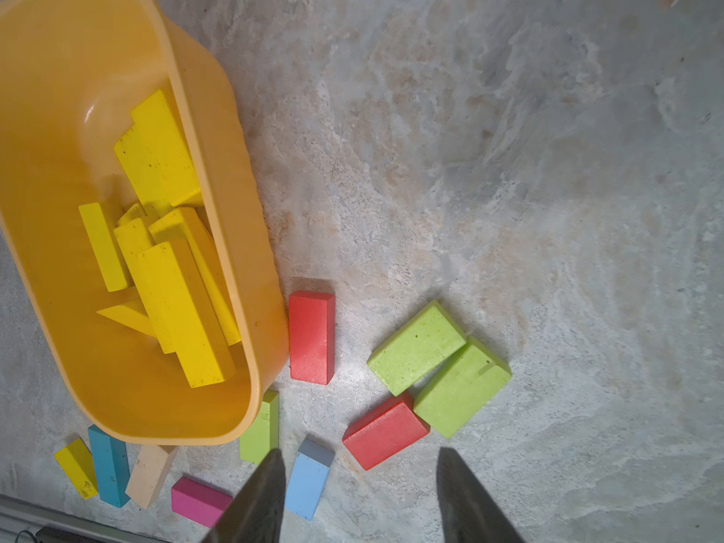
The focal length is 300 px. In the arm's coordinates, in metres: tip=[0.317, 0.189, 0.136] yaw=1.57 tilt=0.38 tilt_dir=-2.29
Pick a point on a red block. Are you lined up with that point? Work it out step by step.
Red block: pixel (390, 428)
Going straight down, the gripper lands at: (412, 332)
Offset right in the image ≈ -0.013 m
Offset up in the image ≈ -0.069 m
Image right, in the arm's axes = (cos(yaw), sin(yaw)) = (cos(1.57), sin(1.57)) = (0.001, 1.000)
Image up, in the arm's axes = (-sin(yaw), cos(yaw)) = (-1.000, 0.001)
Move = offset right × image right + offset up × image up = -0.013 × (0.001, 1.000) + (-0.069) × (-1.000, 0.001) = (0.069, -0.013) m
Target = tip + move = (0.317, 0.189) + (0.069, -0.013) = (0.386, 0.176) m
Length of the move = √(0.069² + (-0.013)²) = 0.070 m
Lined up (within 0.02 m)? 0.070 ≥ 0.02, so no
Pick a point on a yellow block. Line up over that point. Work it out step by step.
Yellow block: pixel (167, 261)
Going straight down, the gripper lands at: (412, 332)
Offset right in the image ≈ -0.148 m
Offset up in the image ≈ 0.041 m
Image right, in the arm's axes = (cos(yaw), sin(yaw)) = (cos(1.57), sin(1.57)) = (0.001, 1.000)
Image up, in the arm's axes = (-sin(yaw), cos(yaw)) = (-1.000, 0.001)
Move = offset right × image right + offset up × image up = -0.148 × (0.001, 1.000) + 0.041 × (-1.000, 0.001) = (-0.041, -0.148) m
Target = tip + move = (0.317, 0.189) + (-0.041, -0.148) = (0.276, 0.041) m
Length of the move = √((-0.041)² + (-0.148)²) = 0.154 m
Lined up before moving (within 0.02 m)? 0.154 ≥ 0.02, so no
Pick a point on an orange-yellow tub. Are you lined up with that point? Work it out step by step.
Orange-yellow tub: pixel (58, 66)
Going straight down, the gripper lands at: (412, 332)
Offset right in the image ≈ -0.226 m
Offset up in the image ≈ 0.153 m
Image right, in the arm's axes = (cos(yaw), sin(yaw)) = (cos(1.57), sin(1.57)) = (0.001, 1.000)
Image up, in the arm's axes = (-sin(yaw), cos(yaw)) = (-1.000, 0.001)
Move = offset right × image right + offset up × image up = -0.226 × (0.001, 1.000) + 0.153 × (-1.000, 0.001) = (-0.153, -0.226) m
Target = tip + move = (0.317, 0.189) + (-0.153, -0.226) = (0.164, -0.037) m
Length of the move = √((-0.153)² + (-0.226)²) = 0.273 m
Lined up (within 0.02 m)? 0.273 ≥ 0.02, so no
